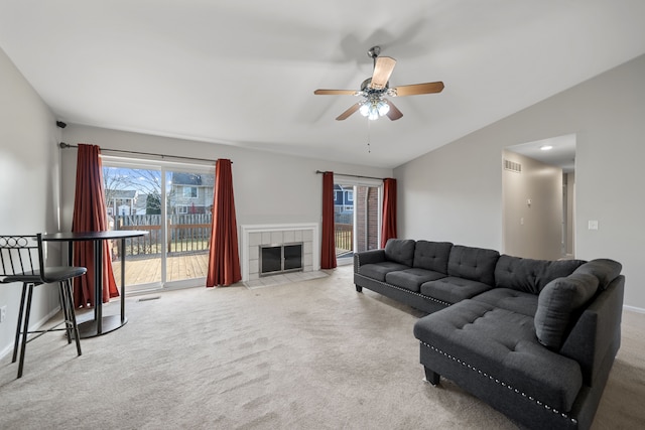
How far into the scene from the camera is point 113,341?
240 centimetres

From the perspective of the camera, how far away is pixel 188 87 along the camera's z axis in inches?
107

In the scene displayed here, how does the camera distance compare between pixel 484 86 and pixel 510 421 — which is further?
pixel 484 86

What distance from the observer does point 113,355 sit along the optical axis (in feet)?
7.16

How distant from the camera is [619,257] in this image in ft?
10.9

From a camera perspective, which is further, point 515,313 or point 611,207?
point 611,207

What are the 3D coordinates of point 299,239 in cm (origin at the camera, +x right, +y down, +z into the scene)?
(-45, 48, 504)

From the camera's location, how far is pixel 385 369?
2.01 m

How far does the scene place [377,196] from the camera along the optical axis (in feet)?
21.0

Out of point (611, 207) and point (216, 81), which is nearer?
point (216, 81)

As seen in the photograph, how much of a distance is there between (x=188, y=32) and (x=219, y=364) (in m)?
2.74

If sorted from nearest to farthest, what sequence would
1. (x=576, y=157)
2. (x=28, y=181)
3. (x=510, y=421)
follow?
(x=510, y=421), (x=28, y=181), (x=576, y=157)

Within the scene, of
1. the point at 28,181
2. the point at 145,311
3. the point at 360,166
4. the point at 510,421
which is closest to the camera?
the point at 510,421

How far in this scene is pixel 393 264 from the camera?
3863 mm

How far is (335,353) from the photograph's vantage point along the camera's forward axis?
2225 millimetres

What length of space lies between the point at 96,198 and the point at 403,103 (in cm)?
420

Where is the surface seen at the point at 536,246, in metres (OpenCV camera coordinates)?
(4.40, 0.64, 5.20)

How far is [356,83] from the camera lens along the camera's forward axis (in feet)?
9.72

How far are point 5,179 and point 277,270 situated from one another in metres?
3.52

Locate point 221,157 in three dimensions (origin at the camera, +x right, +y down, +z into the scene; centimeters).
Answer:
(-169, -96, 423)

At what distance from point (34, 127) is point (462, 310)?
4.45 m

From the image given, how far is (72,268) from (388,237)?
5336mm

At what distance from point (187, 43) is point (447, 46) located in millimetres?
2475
